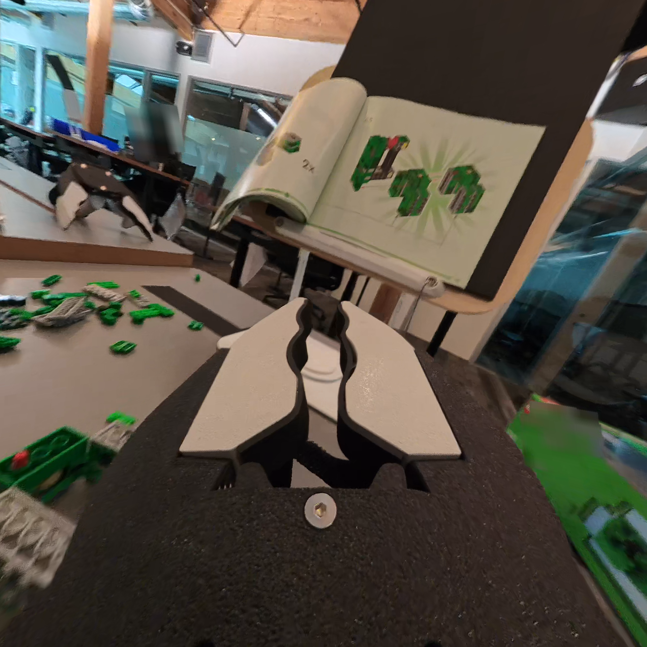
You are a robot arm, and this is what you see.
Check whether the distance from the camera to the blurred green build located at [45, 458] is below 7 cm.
No.
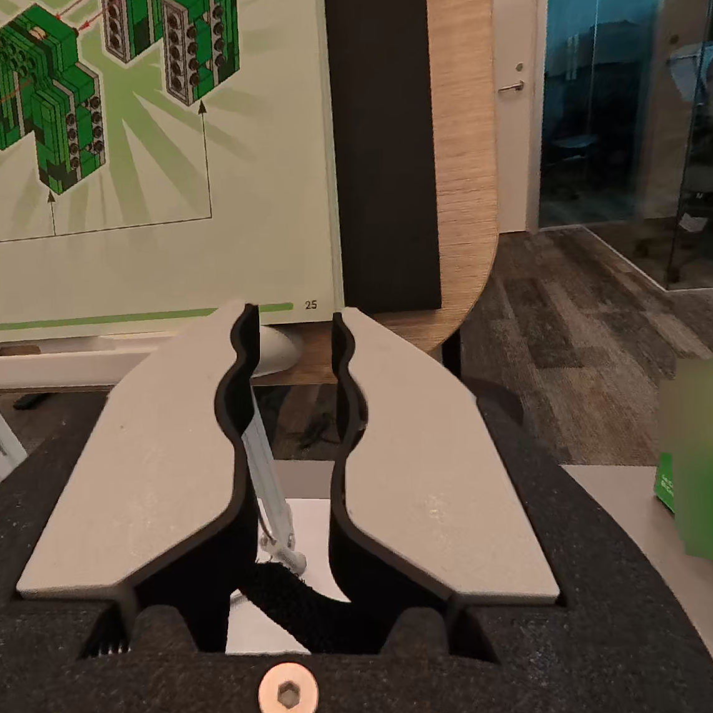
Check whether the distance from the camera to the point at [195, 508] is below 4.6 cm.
No.
